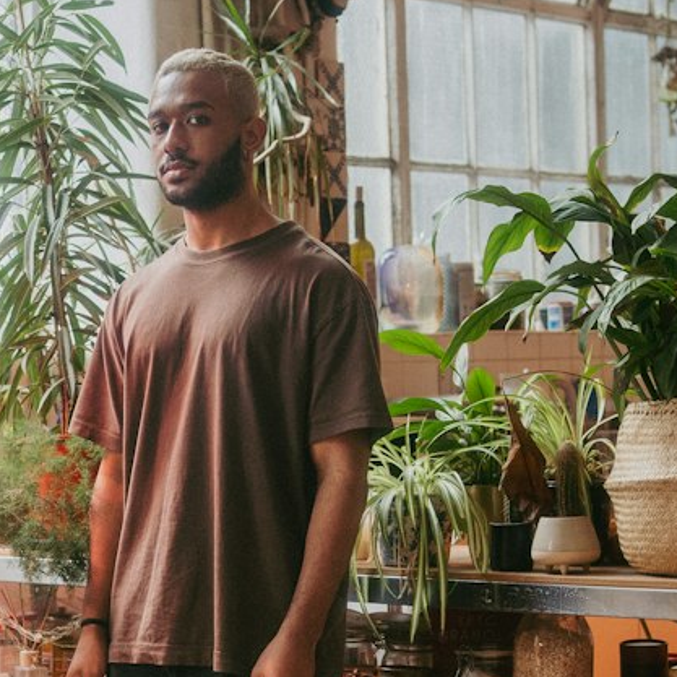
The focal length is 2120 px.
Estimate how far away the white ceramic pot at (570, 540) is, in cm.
353.7
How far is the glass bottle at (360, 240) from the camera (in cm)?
523.8
